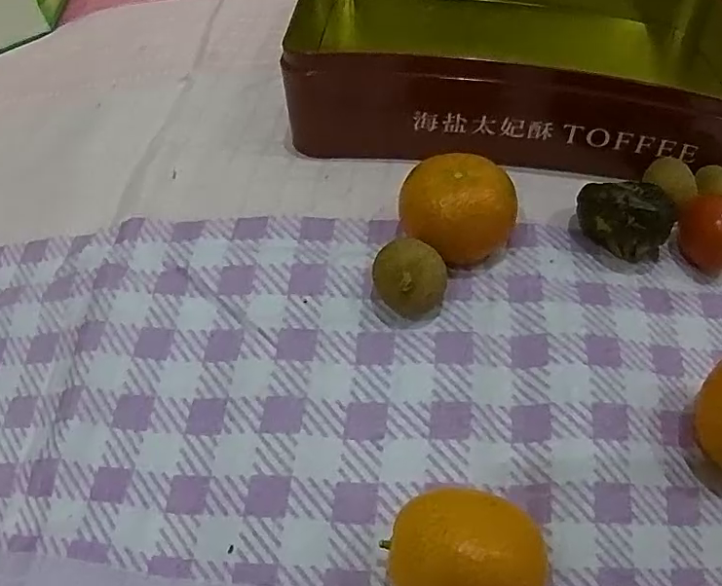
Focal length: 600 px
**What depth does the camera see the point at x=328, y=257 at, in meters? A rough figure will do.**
Approximately 0.22m.

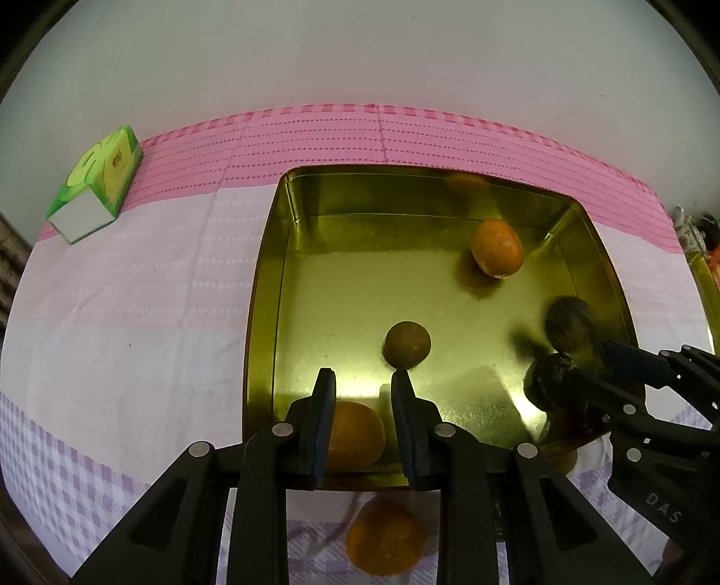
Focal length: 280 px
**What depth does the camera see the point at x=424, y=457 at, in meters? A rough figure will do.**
Approximately 0.07m.

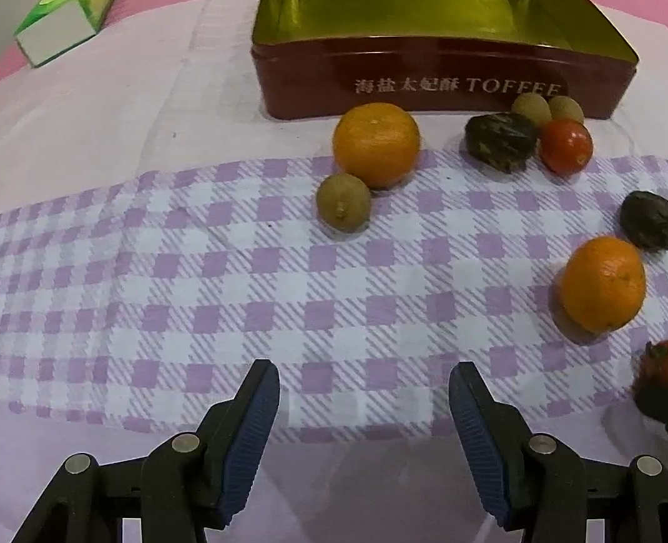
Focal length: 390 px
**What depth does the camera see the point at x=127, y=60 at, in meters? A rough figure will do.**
Approximately 0.26m.

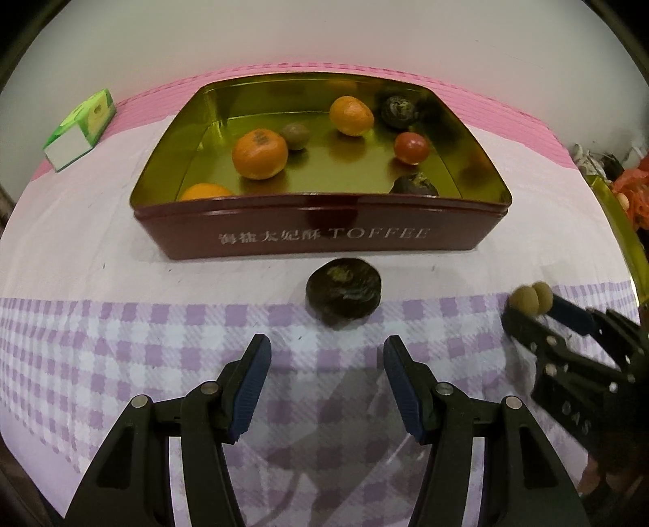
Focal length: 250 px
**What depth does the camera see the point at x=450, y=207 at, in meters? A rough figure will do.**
Approximately 0.12m.

